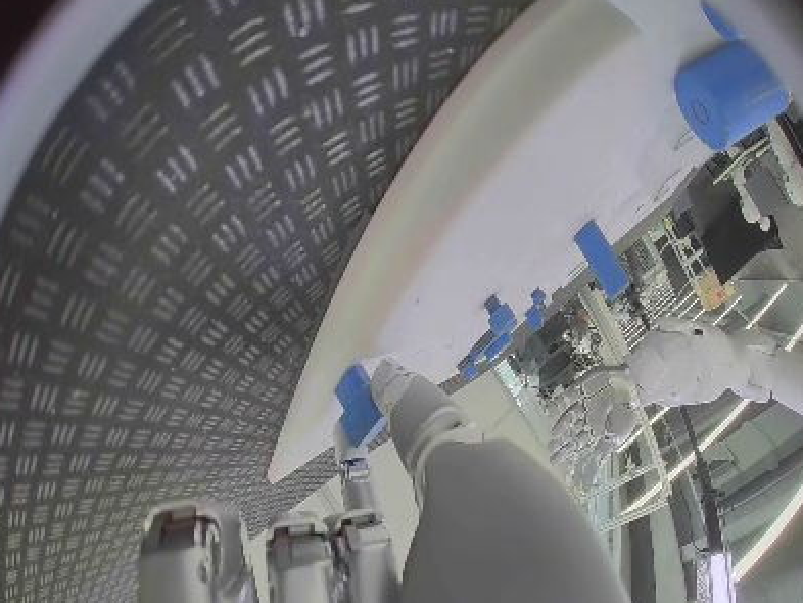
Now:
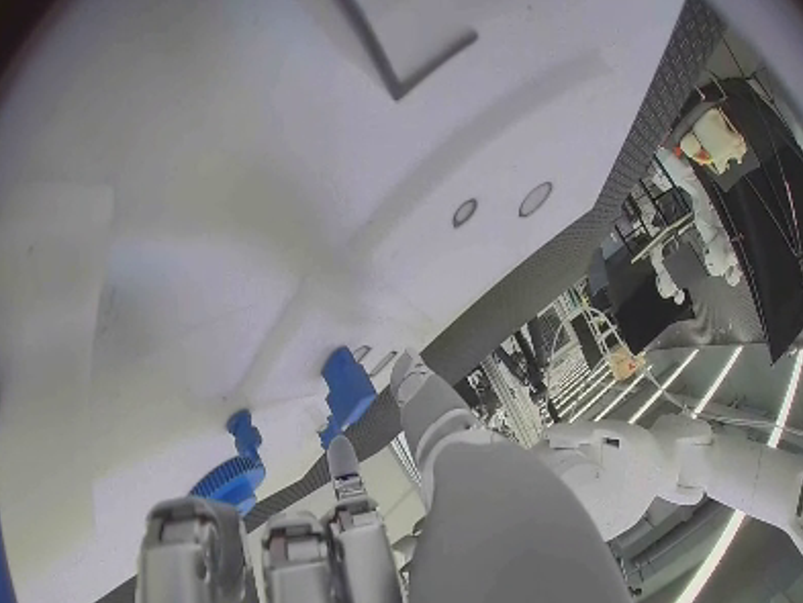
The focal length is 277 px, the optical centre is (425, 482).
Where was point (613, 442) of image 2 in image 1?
[700, 334]
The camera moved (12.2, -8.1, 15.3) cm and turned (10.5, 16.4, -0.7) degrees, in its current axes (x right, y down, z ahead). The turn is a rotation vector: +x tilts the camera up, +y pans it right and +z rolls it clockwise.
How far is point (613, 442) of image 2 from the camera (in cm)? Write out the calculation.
Match in image 1: (700, 334)
Lens distortion: too large to triangulate
Estimated depth: about 25.8 cm
